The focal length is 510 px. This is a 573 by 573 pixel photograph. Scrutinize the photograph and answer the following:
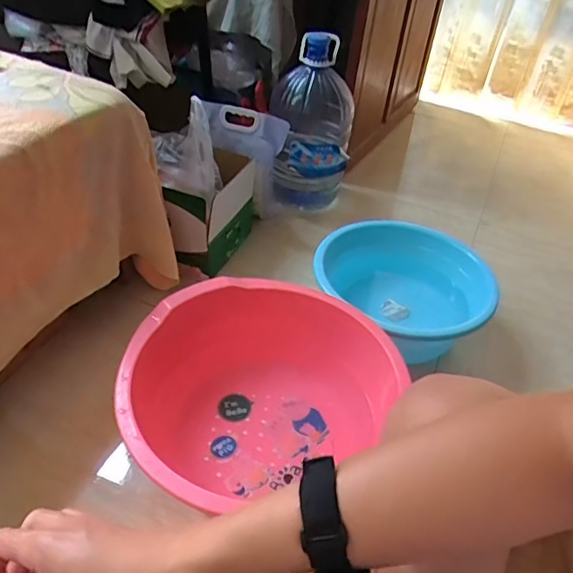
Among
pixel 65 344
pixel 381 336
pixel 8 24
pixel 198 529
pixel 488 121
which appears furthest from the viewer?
pixel 488 121

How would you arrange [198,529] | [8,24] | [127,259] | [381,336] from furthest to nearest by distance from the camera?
1. [8,24]
2. [127,259]
3. [381,336]
4. [198,529]

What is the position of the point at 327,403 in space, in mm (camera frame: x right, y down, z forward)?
(81, 229, 980)

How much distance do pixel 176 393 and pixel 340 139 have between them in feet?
3.306

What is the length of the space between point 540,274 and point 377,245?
0.521 m

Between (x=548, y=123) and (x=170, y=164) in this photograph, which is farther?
(x=548, y=123)

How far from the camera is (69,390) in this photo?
3.429ft

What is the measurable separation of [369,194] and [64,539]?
1557 mm

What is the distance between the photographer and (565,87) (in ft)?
7.597

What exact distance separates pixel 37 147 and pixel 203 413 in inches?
21.50

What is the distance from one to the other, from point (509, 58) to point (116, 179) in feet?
6.489

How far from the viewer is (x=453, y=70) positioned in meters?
2.381

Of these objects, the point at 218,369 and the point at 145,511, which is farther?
the point at 218,369

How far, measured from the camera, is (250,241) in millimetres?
1467

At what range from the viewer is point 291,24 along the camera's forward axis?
1.685m

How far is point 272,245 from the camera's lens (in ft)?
4.823

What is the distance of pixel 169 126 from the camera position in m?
1.404

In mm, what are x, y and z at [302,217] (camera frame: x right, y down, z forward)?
(51, -215, 1595)

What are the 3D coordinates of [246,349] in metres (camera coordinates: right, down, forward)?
(-0.079, 0.127, 1.010)

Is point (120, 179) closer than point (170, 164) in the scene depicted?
Yes

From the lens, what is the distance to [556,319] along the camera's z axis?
1.323 m

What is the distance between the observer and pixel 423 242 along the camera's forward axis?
1267 millimetres

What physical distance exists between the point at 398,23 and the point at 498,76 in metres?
0.774
